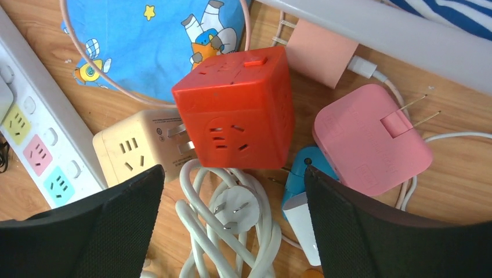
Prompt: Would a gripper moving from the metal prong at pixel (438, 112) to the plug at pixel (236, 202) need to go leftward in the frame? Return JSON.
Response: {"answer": "yes"}

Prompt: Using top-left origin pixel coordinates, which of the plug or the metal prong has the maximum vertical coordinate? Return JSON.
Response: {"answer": "the plug"}

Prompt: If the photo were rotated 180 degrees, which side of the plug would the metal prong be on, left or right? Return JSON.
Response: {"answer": "left"}

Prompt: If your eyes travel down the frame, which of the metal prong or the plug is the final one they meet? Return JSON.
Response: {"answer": "the plug"}

